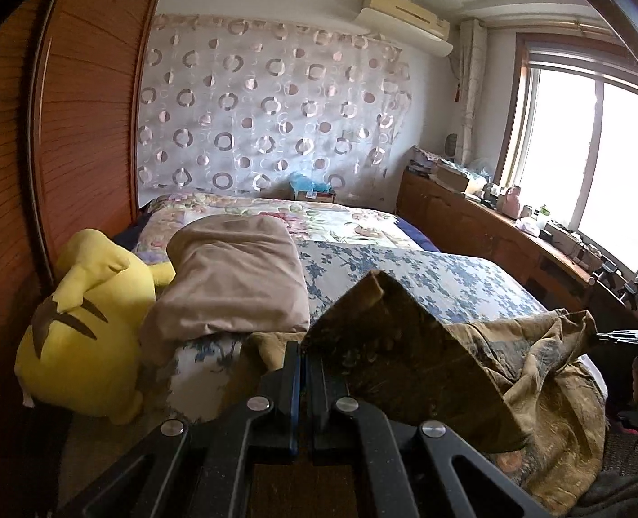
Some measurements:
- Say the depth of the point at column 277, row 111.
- ~1859 millimeters.
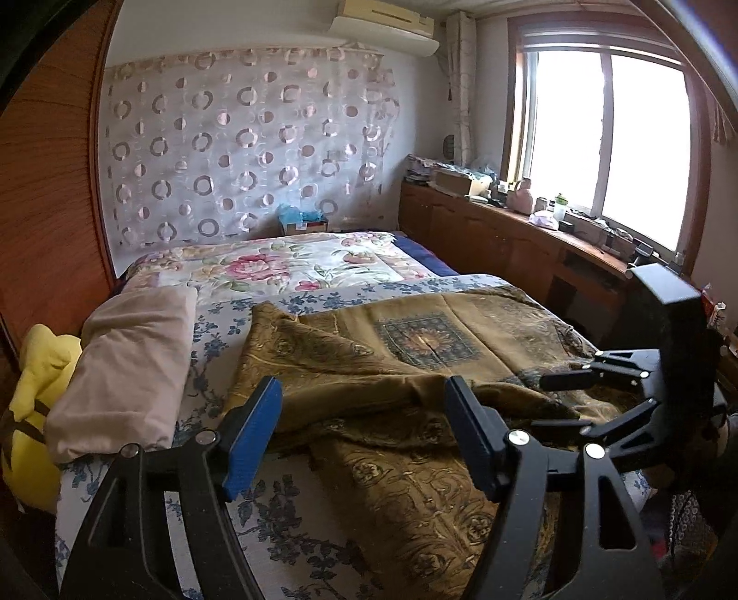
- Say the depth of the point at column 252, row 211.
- ~1851 millimeters.
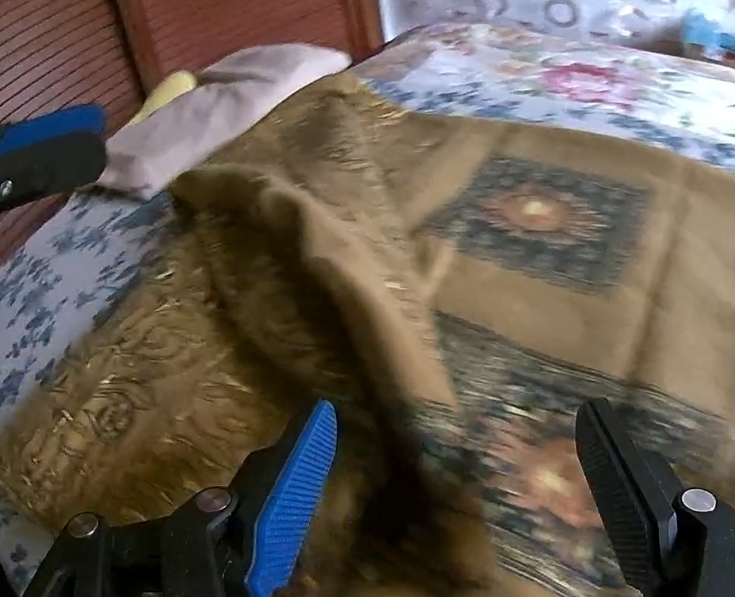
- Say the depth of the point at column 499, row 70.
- ~1090 millimeters.
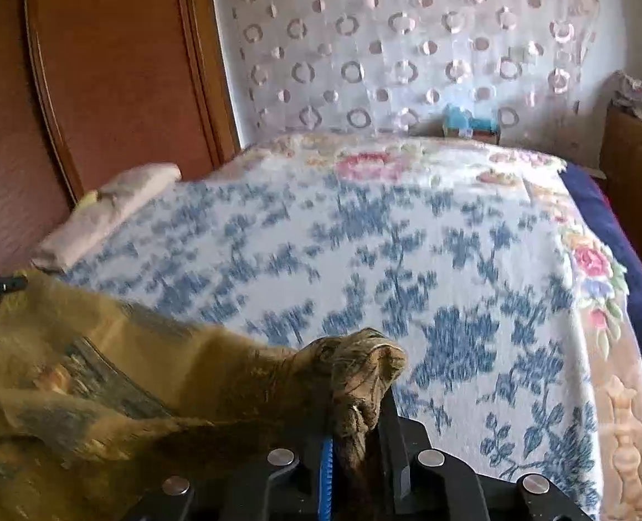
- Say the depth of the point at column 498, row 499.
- ~56 millimeters.
